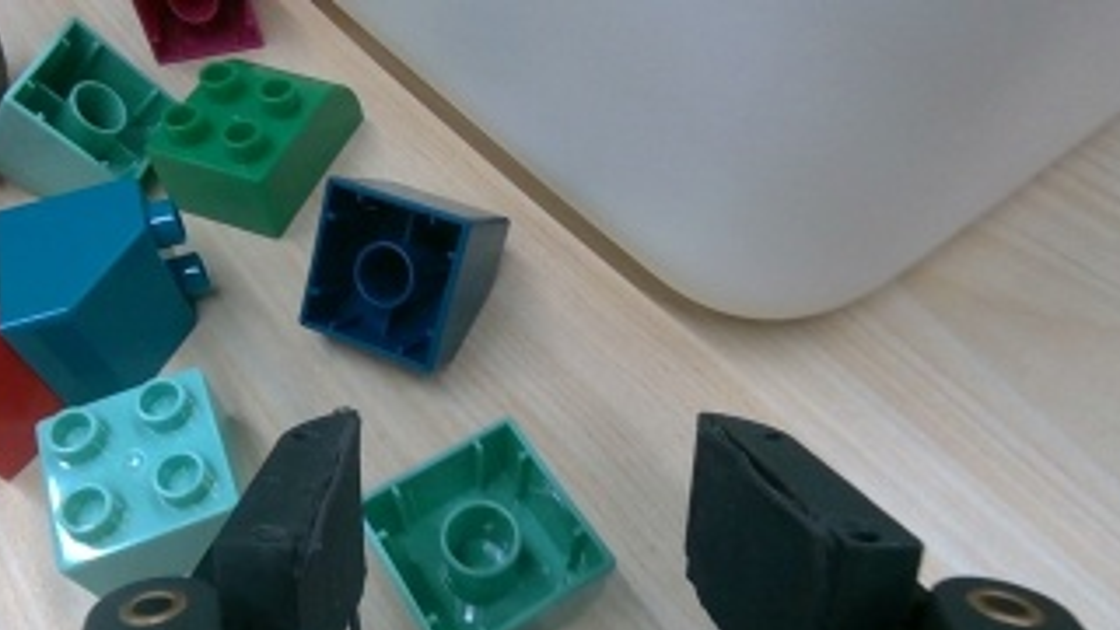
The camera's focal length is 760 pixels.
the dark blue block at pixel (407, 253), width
3.6 cm
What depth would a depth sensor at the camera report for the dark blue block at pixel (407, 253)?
15.1 cm
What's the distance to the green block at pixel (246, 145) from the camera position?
16.7 cm
